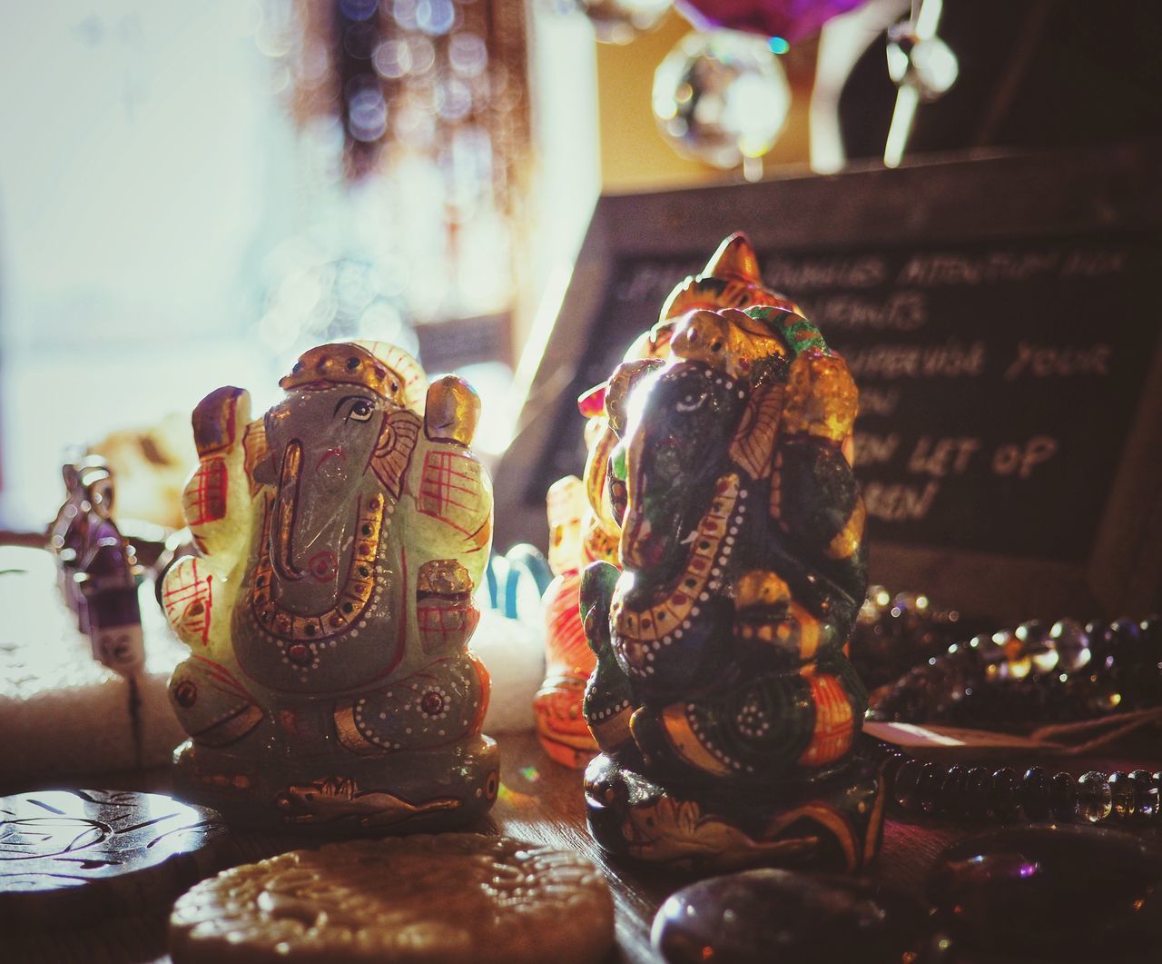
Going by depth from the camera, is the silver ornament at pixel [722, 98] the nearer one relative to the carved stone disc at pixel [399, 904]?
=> No.
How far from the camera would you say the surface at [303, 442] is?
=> Approximately 27.4 cm.
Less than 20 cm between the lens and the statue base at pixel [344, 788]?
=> No.
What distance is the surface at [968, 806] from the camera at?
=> Approximately 26.7 cm.
